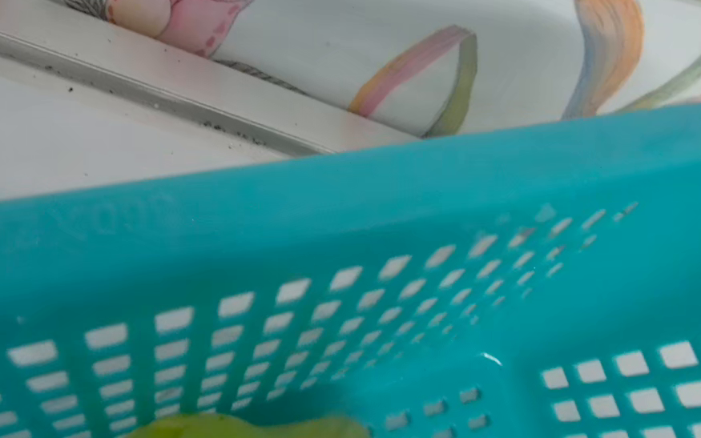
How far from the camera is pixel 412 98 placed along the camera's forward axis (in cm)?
23.4

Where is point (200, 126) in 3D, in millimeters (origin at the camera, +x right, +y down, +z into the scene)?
(-61, -35, 214)

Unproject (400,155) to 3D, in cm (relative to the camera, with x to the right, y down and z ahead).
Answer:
(0.8, -1.0, 9.3)

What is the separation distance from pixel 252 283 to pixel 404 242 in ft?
0.092

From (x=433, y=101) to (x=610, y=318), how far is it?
109 mm

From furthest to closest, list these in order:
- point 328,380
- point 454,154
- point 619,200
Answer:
1. point 328,380
2. point 619,200
3. point 454,154

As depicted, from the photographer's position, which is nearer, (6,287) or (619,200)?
(6,287)

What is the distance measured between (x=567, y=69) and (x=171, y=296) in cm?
18.7

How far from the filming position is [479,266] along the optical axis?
4.96 inches

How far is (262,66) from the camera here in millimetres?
227

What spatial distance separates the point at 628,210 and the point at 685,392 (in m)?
0.062

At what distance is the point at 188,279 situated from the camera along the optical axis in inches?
3.05

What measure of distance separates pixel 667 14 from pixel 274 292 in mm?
173

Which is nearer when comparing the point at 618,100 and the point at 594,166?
the point at 594,166

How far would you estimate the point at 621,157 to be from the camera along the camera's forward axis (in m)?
0.113

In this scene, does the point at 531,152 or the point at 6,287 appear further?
the point at 531,152

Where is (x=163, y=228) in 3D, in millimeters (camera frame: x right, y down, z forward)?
(-26, 1, 74)

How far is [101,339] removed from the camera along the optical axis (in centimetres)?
8.3

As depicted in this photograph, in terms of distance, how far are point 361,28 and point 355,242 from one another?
0.137 meters

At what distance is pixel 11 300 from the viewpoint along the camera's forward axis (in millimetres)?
66

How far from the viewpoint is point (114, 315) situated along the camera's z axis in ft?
0.257

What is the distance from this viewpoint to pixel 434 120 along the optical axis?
0.246 metres

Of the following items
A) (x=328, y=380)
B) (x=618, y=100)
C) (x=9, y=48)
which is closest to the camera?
(x=328, y=380)
